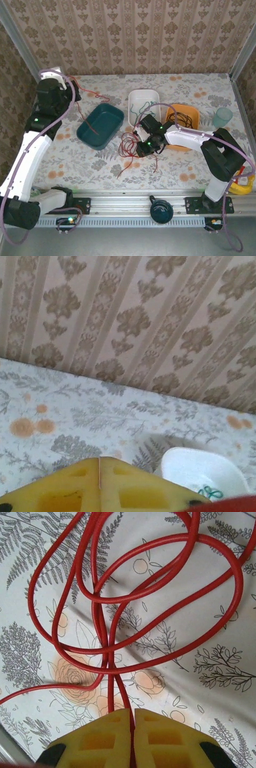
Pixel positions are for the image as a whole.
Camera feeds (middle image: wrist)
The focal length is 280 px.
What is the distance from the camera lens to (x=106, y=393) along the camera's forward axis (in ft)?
1.967

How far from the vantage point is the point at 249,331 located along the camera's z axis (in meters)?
0.575

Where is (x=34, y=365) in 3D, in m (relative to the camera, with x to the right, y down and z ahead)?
(-0.206, -0.040, 0.591)

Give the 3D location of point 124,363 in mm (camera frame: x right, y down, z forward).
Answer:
(-10, -46, 610)

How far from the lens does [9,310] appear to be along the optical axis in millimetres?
487

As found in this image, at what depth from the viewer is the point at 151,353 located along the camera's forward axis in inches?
23.44

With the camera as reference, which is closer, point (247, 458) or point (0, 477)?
point (0, 477)

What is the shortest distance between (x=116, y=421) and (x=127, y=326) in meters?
0.189

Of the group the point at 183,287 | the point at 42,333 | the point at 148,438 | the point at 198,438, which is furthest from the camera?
the point at 198,438

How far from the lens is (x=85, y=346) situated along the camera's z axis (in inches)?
22.23

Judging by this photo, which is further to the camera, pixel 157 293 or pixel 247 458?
pixel 247 458

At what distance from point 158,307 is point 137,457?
0.280 meters

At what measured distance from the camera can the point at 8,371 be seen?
53.3 cm

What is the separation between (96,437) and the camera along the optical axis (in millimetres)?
518

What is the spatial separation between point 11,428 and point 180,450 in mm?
295

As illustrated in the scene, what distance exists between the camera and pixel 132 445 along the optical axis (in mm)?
541

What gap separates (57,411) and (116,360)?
0.571 ft

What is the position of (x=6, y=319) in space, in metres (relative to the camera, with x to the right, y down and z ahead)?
(-0.232, -0.124, 0.500)

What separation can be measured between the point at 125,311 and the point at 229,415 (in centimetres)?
38.8

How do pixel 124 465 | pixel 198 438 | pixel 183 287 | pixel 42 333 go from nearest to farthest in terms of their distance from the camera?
pixel 124 465 → pixel 183 287 → pixel 42 333 → pixel 198 438

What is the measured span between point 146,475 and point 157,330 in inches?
19.52

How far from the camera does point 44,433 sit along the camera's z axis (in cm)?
47.9

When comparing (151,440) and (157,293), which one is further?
(151,440)
